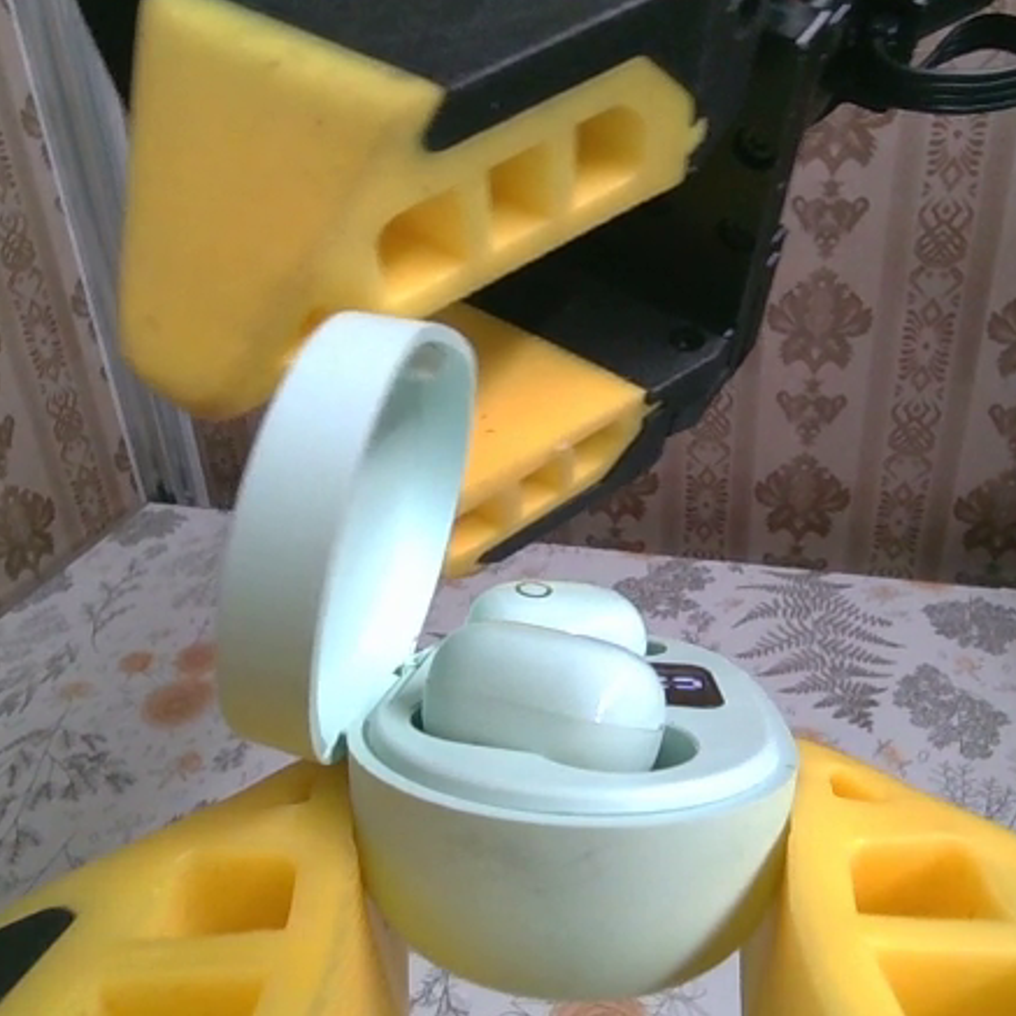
To separate the seated earbud located at (x=561, y=698) from the lid by inserting the gripper between them, on which side of the seated earbud located at (x=561, y=698) does it enter in the image, right or left? Left.
If each object's y is its pixel distance from the top edge of the image, which is nearer zero, the seated earbud located at (x=561, y=698) or the lid? The lid.
What sign is the lid's horizontal offset from centre if leftward counts as positive, negative or positive? Positive.
In top-left-origin pixel coordinates, is the y of the lid minus the y of the seated earbud located at (x=561, y=698) negative or positive? Negative.
